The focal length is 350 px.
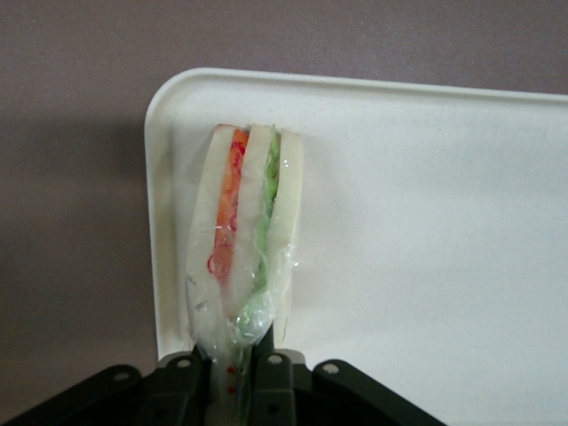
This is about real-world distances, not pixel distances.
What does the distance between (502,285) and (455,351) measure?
0.060 m

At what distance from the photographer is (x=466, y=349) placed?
0.254 meters

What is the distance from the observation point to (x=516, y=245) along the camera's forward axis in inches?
9.14

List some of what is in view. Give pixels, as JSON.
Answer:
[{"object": "clear-wrapped sandwich", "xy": [248, 240]}]

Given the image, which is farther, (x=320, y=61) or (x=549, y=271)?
(x=549, y=271)

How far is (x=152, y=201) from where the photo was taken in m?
0.202

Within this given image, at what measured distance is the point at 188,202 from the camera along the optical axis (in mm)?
208

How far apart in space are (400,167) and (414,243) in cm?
5.2

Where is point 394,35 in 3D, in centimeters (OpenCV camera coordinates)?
(6.1, -10.2, 19.2)

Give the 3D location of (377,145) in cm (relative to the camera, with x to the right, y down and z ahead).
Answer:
(5.5, -4.4, 20.7)

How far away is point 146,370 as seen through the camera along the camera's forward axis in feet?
0.801

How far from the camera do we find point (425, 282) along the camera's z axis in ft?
0.772

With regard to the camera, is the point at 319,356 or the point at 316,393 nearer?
the point at 316,393

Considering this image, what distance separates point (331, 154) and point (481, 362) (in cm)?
19.8

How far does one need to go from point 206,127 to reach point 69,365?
0.192 metres

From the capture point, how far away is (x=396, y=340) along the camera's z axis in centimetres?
24.8

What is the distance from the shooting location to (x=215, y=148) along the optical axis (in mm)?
175

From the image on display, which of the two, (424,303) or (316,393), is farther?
(424,303)
